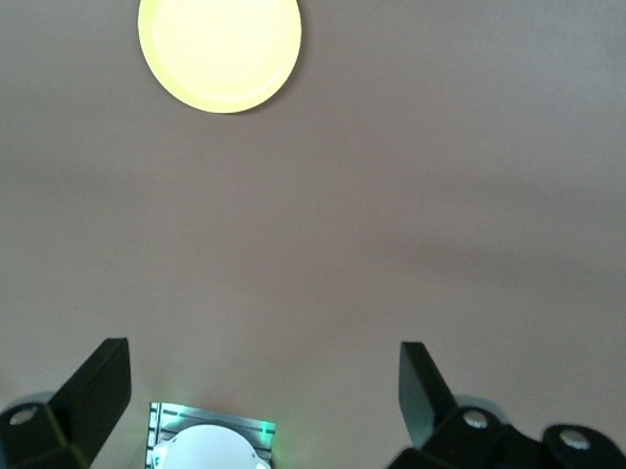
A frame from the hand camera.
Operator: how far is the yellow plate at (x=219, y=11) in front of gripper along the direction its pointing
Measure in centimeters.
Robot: 38.6 cm
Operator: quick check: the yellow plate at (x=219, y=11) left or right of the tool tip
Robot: left
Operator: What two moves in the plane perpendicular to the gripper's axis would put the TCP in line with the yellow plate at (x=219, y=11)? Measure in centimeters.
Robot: 7.7 cm to the left, 21.5 cm up
